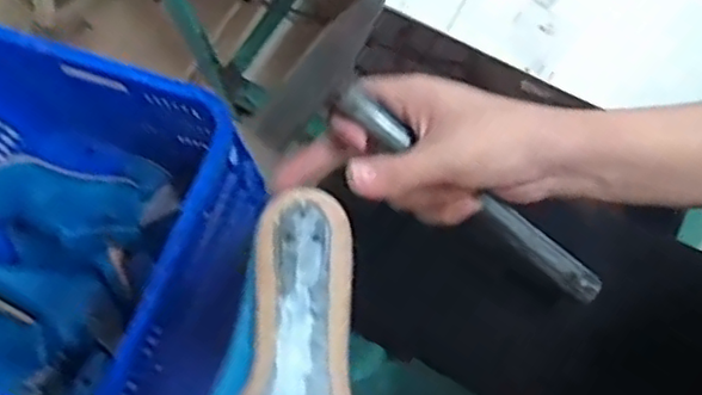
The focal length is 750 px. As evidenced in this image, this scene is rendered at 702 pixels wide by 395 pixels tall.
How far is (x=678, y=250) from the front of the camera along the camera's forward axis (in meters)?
0.581

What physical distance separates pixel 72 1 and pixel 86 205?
74.7cm

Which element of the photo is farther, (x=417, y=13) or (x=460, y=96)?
(x=417, y=13)

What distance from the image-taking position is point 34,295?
1.083 m

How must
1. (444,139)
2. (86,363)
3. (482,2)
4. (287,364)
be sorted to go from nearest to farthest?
(287,364)
(444,139)
(482,2)
(86,363)

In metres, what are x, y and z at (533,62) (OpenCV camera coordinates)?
(0.168, -0.124, 0.668)

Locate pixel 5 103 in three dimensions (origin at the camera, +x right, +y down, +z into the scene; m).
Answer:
(-0.477, -0.133, 1.073)

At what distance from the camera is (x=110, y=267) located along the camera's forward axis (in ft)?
3.556

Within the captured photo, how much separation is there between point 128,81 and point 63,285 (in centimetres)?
35.5

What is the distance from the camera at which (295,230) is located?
1.329ft

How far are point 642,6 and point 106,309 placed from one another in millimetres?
809

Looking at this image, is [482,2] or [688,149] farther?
[482,2]

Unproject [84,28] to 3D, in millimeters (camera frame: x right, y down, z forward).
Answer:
(-561, -360, 1607)

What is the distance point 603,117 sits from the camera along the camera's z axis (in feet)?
1.400

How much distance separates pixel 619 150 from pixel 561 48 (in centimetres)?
27.4

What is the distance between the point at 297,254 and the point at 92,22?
137.6 cm

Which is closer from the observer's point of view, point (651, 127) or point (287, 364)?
point (287, 364)

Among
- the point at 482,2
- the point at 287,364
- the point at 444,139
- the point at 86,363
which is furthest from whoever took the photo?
the point at 86,363

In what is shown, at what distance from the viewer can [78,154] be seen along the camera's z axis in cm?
116.6

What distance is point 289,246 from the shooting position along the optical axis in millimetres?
402

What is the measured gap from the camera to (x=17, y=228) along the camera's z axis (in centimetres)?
112.1

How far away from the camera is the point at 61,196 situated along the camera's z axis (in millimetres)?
1025

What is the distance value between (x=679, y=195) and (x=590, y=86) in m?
0.253
